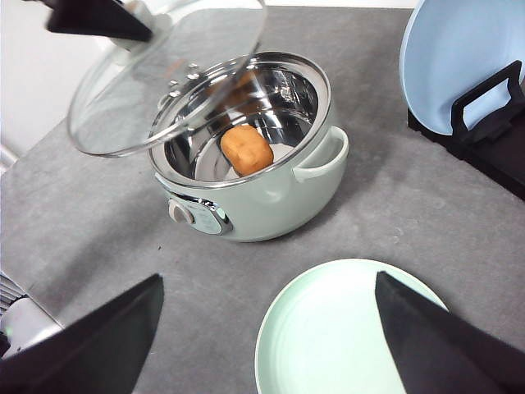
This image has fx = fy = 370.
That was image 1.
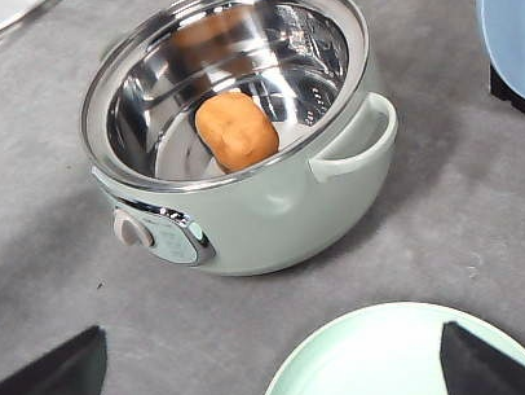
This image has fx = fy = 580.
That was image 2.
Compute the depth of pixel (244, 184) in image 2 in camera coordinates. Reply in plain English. I'd say 38.9 centimetres.
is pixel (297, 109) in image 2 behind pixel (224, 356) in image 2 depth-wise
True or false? True.
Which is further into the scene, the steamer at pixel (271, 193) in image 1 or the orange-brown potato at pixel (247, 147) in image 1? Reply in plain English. That's the orange-brown potato.
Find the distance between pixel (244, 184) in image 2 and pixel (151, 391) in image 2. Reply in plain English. Best guess: 19.2 centimetres.
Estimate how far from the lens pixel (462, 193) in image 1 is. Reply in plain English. The depth is 45.3 centimetres.
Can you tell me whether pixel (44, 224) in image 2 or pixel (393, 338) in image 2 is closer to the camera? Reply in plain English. Pixel (393, 338) in image 2.
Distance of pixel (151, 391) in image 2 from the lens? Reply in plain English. 46.2 centimetres or so.
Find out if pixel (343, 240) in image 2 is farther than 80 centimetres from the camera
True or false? False.
